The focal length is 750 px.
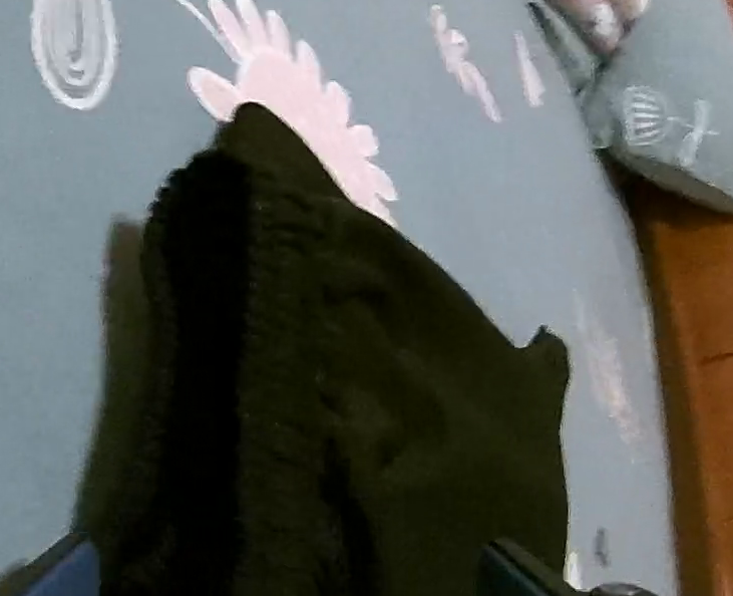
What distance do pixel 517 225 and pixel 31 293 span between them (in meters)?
0.469

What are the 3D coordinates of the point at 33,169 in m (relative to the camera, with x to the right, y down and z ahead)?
(-0.085, -0.035, 0.179)

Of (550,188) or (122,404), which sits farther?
(550,188)

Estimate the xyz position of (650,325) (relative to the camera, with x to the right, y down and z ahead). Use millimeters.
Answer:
(468, 37, 1166)

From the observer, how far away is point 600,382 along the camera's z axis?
72.5 centimetres

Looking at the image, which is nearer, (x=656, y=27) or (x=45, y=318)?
(x=45, y=318)

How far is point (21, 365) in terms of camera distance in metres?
0.161

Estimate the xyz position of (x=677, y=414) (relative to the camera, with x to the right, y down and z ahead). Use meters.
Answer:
(0.477, 0.167, 1.059)

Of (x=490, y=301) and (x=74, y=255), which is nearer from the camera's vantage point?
(x=74, y=255)

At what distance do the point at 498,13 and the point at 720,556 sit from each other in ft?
2.502

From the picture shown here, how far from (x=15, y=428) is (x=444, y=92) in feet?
1.402

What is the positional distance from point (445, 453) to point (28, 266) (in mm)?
141

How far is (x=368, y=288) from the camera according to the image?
8.90 inches

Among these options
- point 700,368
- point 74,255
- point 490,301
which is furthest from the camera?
point 700,368

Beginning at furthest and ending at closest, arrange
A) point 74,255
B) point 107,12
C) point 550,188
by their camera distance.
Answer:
point 550,188 → point 107,12 → point 74,255

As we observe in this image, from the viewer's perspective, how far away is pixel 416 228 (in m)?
0.398

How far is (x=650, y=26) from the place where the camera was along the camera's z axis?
1152mm

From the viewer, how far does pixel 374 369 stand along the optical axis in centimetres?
22.1

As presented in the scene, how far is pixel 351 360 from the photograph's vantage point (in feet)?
0.699

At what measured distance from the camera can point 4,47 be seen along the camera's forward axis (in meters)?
0.178

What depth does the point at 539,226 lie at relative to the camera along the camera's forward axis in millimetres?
658

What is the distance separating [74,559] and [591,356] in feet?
2.149
